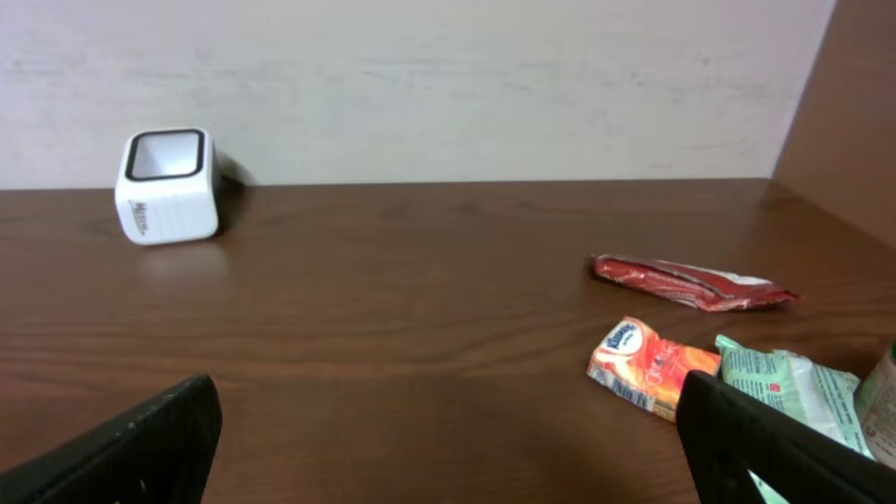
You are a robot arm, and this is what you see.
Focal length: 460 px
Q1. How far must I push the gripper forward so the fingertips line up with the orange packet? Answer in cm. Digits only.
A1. 17.4

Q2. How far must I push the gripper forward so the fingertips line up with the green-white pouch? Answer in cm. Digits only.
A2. 14.5

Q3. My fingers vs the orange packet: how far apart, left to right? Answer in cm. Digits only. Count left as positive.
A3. -13.0

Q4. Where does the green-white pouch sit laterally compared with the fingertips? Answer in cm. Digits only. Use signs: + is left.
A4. -20.8

